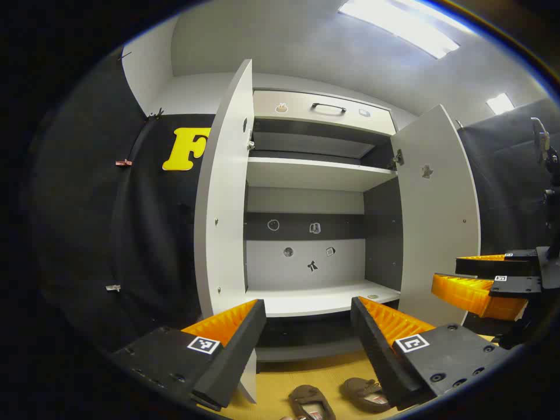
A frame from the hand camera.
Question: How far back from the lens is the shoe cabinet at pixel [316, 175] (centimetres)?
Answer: approximately 59.4 cm

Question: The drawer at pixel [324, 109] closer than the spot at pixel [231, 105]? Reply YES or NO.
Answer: NO

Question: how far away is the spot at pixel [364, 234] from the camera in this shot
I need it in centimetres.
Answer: approximately 73.3 cm

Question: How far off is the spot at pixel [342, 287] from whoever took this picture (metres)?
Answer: approximately 0.616 m

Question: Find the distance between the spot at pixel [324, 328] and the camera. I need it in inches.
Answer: approximately 22.6 in

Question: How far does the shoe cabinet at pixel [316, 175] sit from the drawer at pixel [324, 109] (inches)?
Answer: approximately 10.8 in

